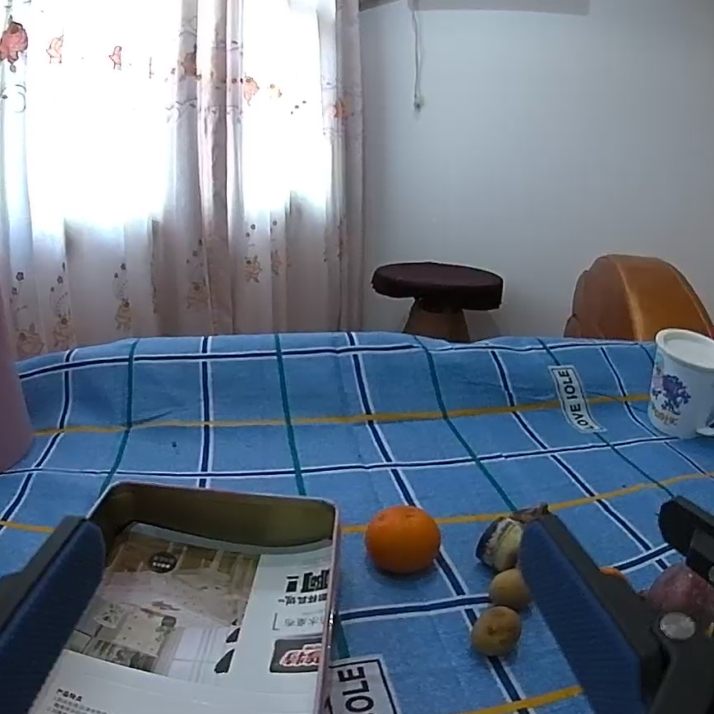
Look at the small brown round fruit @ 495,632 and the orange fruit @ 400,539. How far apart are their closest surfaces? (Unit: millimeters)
roughly 58 millimetres
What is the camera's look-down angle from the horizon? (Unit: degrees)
roughly 20 deg
